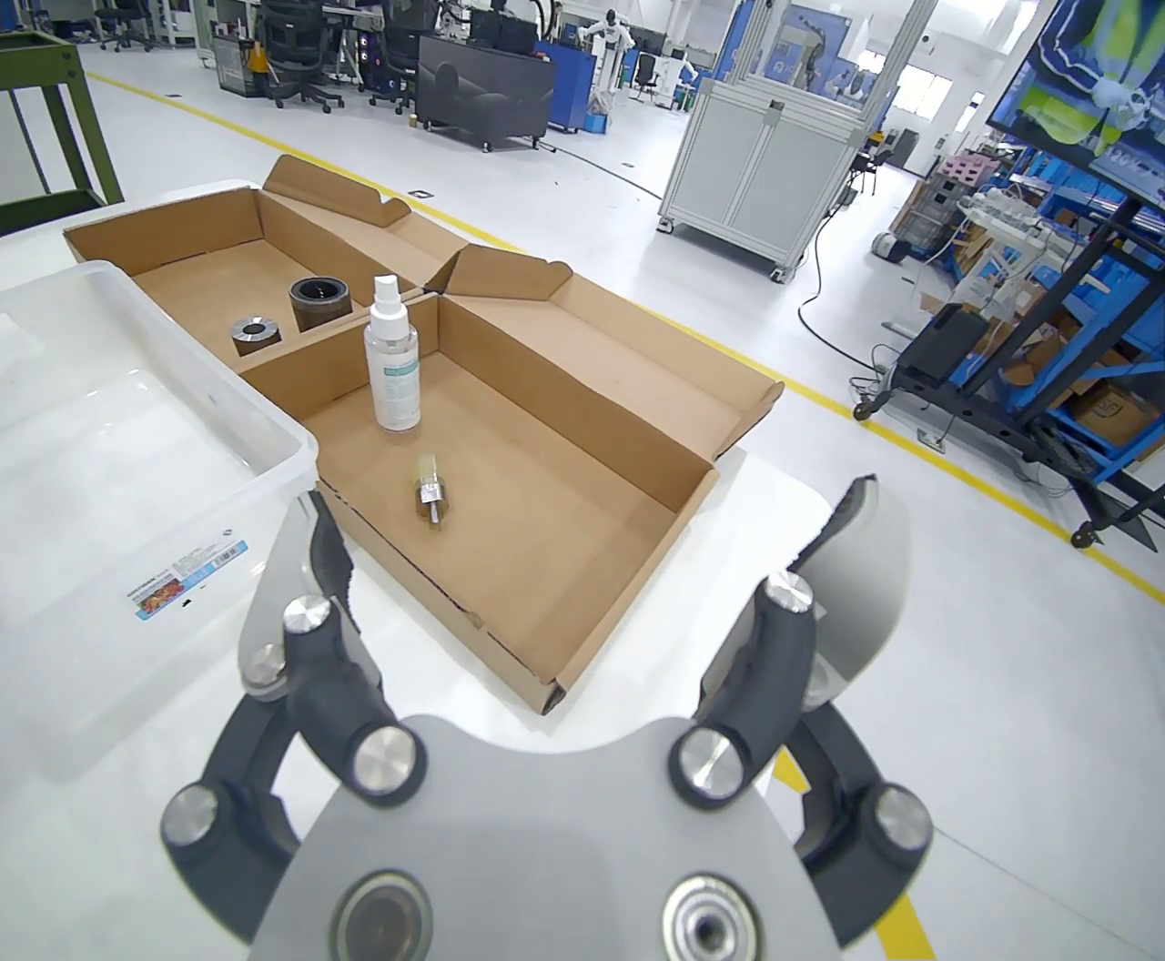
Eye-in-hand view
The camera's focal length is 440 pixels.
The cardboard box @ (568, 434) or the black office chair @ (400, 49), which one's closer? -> cardboard box
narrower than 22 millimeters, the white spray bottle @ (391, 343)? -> nope
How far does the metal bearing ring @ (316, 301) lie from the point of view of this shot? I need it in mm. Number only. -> 384
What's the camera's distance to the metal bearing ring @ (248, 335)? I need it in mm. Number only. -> 368
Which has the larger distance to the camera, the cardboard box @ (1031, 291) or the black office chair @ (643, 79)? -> black office chair
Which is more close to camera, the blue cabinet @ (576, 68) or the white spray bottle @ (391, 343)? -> white spray bottle
